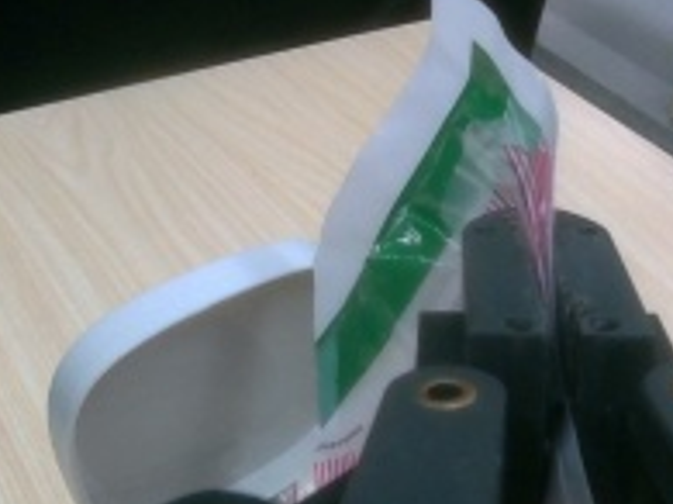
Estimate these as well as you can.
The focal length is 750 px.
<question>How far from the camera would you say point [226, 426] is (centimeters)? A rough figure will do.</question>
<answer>About 19 centimeters.</answer>
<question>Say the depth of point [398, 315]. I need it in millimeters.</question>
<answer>About 135 millimeters.</answer>
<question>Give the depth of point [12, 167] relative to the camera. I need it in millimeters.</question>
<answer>About 470 millimeters.</answer>
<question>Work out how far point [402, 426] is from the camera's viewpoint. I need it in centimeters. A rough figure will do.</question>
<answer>About 7 centimeters.</answer>
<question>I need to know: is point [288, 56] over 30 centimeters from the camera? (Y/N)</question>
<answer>Y.</answer>
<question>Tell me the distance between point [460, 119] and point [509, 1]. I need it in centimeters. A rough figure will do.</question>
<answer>About 141 centimeters.</answer>
